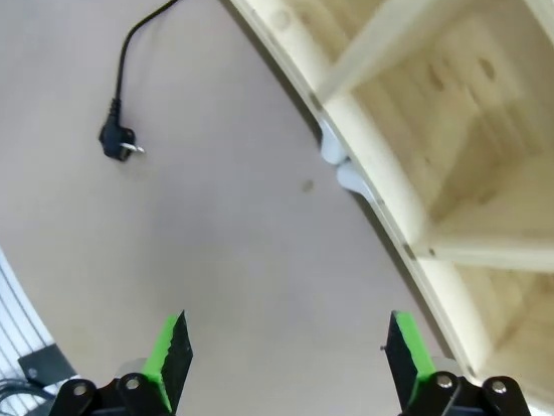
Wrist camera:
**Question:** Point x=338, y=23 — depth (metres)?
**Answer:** 0.378 metres

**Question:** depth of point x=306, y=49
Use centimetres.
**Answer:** 36.6 centimetres

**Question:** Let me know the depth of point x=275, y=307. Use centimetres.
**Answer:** 40.9 centimetres

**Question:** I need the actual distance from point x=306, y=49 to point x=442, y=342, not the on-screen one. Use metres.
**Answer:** 0.416 metres

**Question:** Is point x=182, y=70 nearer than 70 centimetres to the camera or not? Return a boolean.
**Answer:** true

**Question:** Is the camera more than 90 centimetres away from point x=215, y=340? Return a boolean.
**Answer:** false

